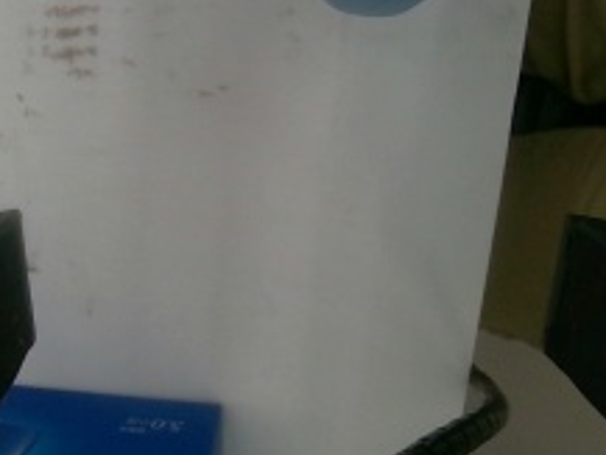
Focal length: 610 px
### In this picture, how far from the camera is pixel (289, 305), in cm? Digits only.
34.9

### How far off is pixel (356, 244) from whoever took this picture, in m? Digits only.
0.342

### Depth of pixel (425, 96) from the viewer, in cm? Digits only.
32.5

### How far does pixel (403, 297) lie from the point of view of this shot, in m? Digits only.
0.350

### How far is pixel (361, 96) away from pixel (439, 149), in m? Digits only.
0.050

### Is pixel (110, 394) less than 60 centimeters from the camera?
yes

